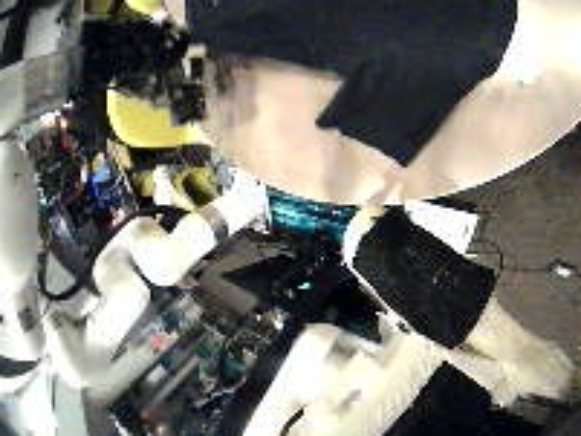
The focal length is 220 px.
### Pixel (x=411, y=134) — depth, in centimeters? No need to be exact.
Close to 23 centimeters.

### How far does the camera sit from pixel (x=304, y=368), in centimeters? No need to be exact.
20 centimeters, roughly.

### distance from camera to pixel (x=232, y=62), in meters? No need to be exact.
Around 0.36 meters.

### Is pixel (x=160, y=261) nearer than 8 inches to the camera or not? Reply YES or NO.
NO

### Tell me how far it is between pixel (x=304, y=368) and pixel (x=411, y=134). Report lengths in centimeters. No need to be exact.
That's roughly 30 centimeters.

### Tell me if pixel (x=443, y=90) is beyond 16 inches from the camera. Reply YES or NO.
NO

